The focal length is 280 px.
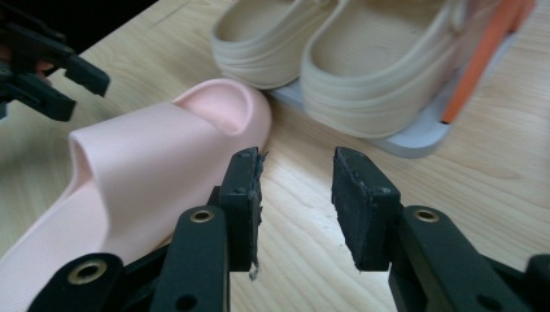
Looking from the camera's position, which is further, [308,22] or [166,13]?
[166,13]

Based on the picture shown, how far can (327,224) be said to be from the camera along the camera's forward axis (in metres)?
0.187

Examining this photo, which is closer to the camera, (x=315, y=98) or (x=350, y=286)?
(x=350, y=286)

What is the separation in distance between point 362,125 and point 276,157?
75 millimetres

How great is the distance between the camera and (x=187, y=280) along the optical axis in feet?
0.168

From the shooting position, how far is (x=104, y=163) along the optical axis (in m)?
0.161

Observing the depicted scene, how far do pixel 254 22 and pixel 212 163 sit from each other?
14.5cm

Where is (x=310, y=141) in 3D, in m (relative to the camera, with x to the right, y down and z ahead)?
(0.029, -0.012, 0.229)

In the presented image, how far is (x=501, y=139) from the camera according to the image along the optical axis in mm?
187

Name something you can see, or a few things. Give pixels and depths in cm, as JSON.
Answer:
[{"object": "slipper", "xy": [156, 156], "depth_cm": 17.2}]

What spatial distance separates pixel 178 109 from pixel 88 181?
0.100 meters

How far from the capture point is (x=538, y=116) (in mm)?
190

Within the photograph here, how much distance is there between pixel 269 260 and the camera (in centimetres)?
18.4

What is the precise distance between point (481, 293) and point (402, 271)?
0.023m

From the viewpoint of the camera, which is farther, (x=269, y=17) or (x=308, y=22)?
(x=269, y=17)

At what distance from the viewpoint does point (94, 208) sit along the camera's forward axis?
21.6 cm

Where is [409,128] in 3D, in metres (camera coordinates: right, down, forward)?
(0.095, -0.019, 0.197)

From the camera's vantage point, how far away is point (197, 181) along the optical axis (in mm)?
198
